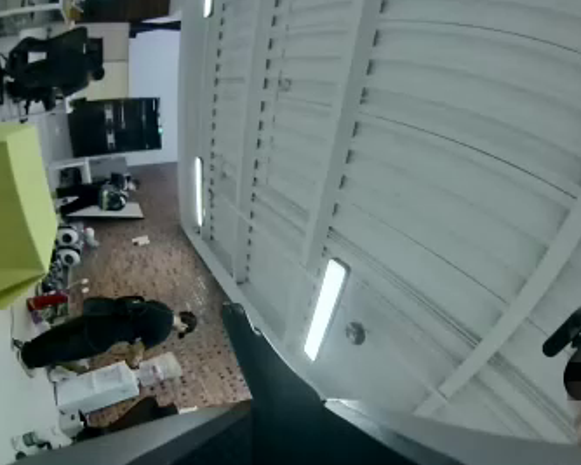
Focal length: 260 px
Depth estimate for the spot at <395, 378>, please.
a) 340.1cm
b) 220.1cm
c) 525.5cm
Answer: b)
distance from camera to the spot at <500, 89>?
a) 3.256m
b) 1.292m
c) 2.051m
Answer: b)
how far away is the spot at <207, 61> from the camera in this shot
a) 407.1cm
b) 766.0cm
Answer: a)
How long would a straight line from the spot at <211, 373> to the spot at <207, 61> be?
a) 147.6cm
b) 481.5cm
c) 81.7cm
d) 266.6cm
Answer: b)
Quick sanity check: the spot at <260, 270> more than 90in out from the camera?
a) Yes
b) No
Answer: a)
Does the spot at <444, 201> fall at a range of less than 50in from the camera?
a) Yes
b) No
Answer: b)
